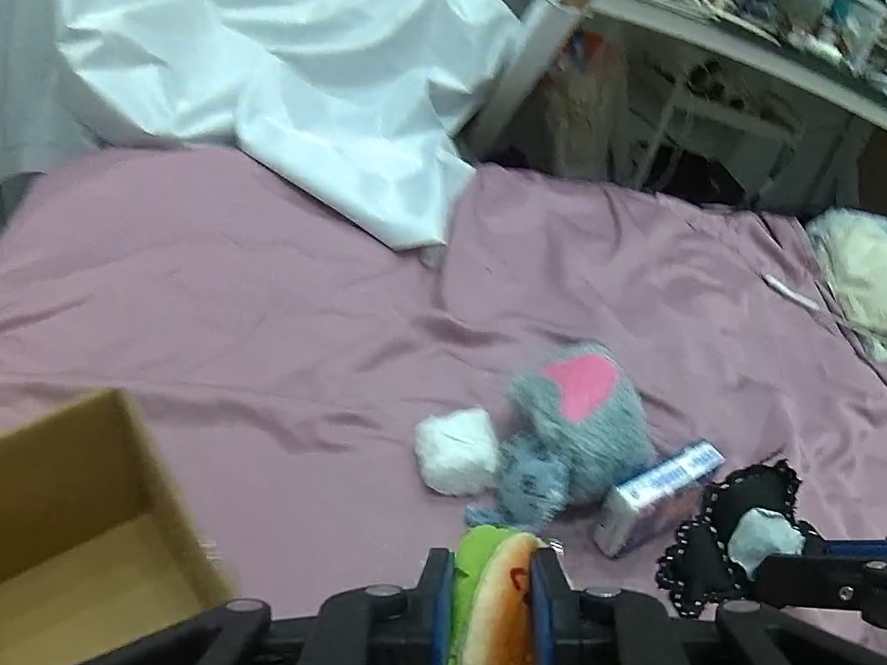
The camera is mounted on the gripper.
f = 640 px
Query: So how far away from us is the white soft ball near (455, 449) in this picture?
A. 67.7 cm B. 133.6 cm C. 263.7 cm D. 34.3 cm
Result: D. 34.3 cm
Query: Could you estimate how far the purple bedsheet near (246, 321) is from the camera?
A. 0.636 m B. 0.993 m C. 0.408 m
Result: C. 0.408 m
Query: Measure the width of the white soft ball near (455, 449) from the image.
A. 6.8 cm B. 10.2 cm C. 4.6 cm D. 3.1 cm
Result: C. 4.6 cm
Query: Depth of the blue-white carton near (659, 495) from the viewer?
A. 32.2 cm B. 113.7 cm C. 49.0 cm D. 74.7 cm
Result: A. 32.2 cm
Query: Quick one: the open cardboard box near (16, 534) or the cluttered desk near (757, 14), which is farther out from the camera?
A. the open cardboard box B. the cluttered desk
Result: B. the cluttered desk
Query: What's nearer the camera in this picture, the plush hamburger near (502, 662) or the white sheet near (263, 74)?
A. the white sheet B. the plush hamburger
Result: B. the plush hamburger
